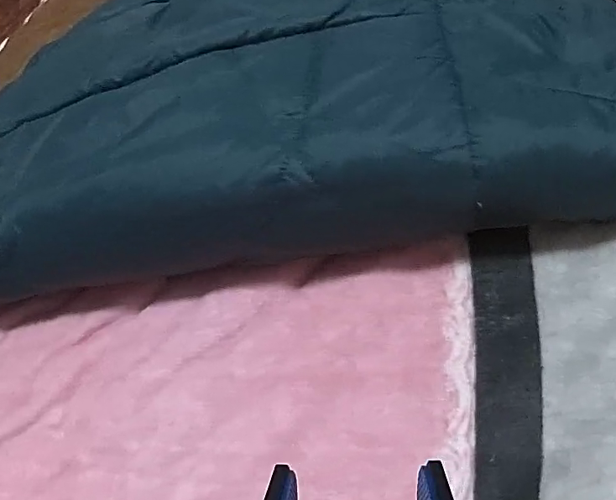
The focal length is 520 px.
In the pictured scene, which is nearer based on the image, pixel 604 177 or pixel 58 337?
pixel 604 177

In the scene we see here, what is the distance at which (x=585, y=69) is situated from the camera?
21.7 centimetres

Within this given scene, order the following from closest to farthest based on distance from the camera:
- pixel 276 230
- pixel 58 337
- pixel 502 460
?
pixel 502 460
pixel 276 230
pixel 58 337

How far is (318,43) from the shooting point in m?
0.266

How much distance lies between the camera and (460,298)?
24.3 centimetres

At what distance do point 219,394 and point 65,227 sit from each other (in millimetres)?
132

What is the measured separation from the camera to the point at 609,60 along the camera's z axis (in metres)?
0.217

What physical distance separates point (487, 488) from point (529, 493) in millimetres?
19

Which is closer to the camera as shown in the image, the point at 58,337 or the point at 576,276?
the point at 576,276

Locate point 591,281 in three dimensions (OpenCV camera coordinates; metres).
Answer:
(0.138, 0.010, 0.228)

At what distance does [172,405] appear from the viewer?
0.253 meters

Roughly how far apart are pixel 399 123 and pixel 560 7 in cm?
12.8

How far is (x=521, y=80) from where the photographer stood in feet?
0.725

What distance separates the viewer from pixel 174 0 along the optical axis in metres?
0.339

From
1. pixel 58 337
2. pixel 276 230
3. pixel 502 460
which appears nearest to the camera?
pixel 502 460

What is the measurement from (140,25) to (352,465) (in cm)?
31.9

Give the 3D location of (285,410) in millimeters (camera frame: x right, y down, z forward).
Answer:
(-11, 75, 234)

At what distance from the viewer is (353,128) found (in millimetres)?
227

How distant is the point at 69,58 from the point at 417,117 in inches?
11.14

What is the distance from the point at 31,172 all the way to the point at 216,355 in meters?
0.169

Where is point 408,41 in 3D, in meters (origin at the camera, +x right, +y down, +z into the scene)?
(0.047, -0.108, 0.246)

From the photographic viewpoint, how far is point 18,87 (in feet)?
1.240
